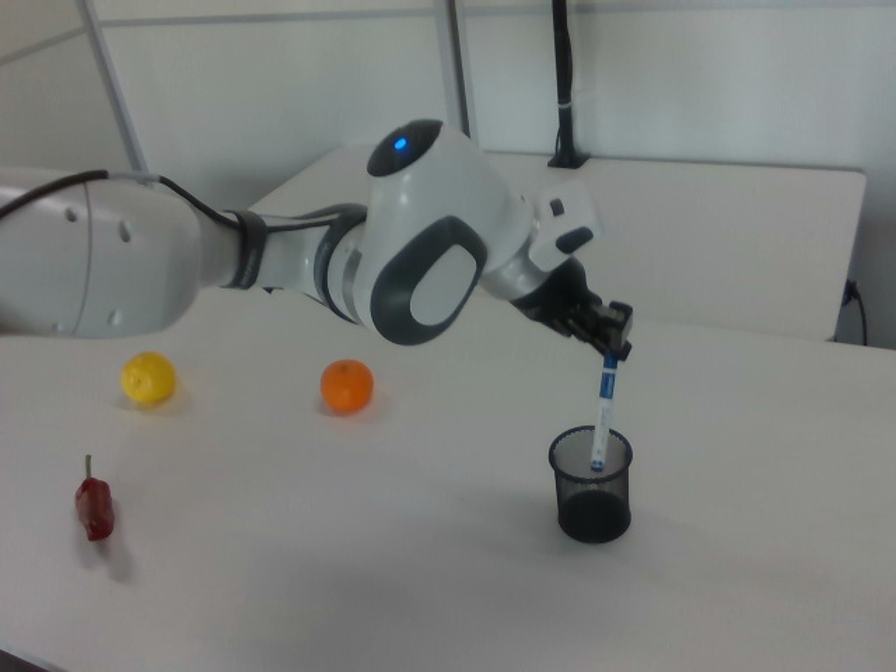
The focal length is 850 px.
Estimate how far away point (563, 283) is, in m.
0.777
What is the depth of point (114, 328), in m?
0.546
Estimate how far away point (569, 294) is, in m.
0.785
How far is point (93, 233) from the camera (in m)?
0.529
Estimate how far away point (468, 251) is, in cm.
68.0
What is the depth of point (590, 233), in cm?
73.3
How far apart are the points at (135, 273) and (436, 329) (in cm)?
24.7
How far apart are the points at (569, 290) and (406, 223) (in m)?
0.192
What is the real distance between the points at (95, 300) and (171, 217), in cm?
7.3
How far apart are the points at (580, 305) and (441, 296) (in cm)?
17.8
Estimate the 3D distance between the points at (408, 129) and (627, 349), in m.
0.348
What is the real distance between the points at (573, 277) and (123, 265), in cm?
40.9
